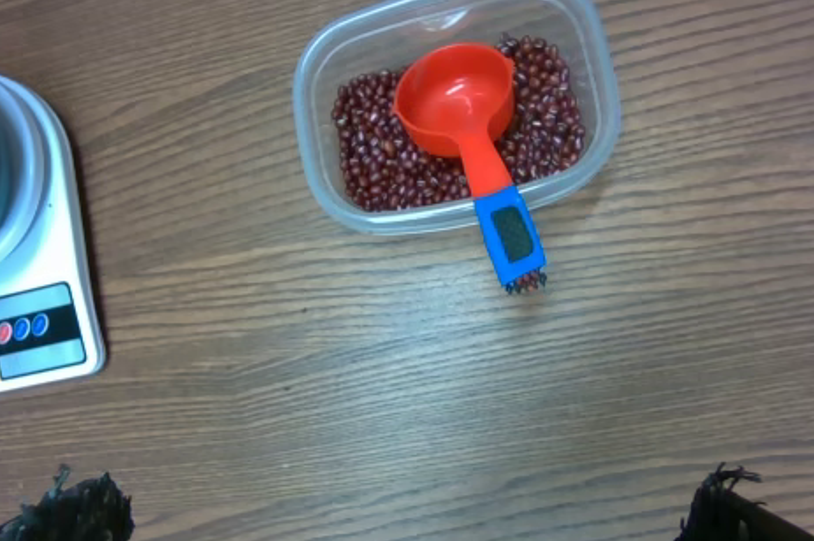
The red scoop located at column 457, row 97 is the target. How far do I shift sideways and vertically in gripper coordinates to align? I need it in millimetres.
You'd move 25 millimetres right and 43 millimetres up.

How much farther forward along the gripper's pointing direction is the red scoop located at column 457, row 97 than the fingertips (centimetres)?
Something like 27.8 centimetres.

